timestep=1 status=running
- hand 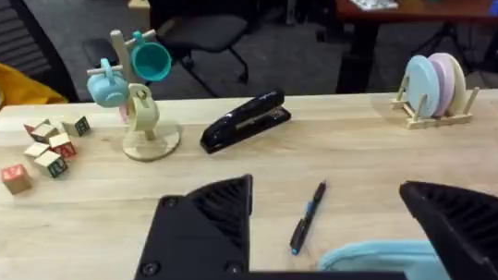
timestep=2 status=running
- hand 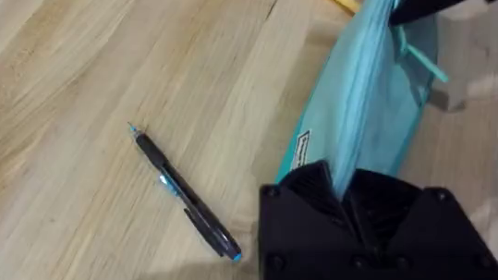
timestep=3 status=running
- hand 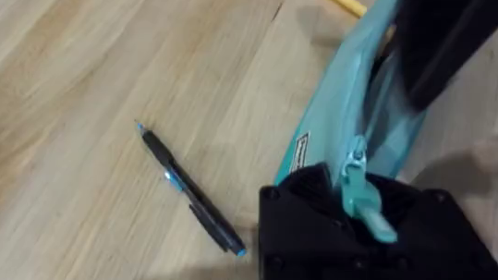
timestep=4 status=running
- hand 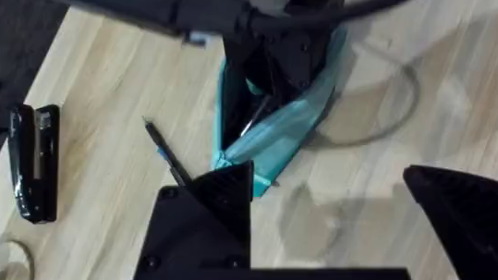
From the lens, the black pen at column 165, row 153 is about 45.5 centimeters away.
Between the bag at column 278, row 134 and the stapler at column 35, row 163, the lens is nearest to the bag.
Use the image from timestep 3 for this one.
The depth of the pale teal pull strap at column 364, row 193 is 16.6 centimeters.
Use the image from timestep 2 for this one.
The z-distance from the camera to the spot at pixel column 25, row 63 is 33.3 centimeters.
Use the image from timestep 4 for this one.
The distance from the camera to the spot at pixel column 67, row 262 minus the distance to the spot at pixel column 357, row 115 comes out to 8.2 centimeters.
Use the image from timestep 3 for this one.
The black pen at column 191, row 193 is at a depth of 26.5 centimeters.
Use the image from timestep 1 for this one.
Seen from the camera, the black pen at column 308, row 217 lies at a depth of 47.5 centimeters.
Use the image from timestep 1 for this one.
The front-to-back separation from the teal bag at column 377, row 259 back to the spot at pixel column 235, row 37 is 149.9 centimeters.
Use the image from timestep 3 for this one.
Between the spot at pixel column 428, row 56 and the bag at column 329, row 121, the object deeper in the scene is the bag at column 329, row 121.
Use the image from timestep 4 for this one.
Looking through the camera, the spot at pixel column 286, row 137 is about 36.5 centimeters away.
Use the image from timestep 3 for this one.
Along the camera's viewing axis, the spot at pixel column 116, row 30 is 35.2 centimeters out.
